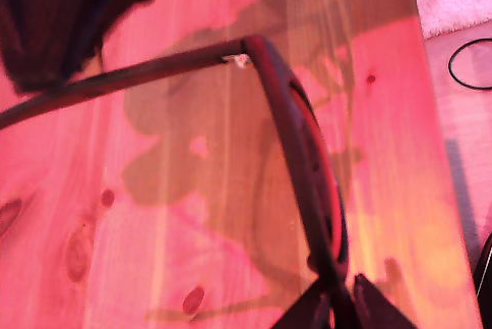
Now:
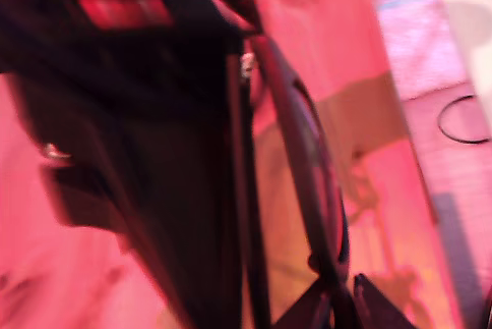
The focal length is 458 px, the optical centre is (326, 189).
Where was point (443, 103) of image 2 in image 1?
[455, 46]
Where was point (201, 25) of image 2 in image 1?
moved
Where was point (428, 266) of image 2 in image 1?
[441, 201]
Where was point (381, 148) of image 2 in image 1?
[397, 73]
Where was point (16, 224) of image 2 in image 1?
[3, 143]
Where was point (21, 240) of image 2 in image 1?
[9, 160]
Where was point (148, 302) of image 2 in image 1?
[143, 227]
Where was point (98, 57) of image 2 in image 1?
moved
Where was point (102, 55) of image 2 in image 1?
moved
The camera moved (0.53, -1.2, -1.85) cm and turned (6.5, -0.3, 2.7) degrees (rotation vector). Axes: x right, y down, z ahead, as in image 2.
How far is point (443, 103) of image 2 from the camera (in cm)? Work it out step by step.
In image 1: (455, 46)
Lens distortion: small
Corrected for the turn = (455, 46) rotated by (-6.5, 0.3, -2.7) degrees = (448, 95)
Shift in y = 95 − 103 = -8 px, too small to triangulate
Depth ≈ 106.5 cm
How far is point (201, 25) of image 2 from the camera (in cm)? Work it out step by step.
In image 1: it moved, so can't triangulate
Depth ≈ 12.5 cm
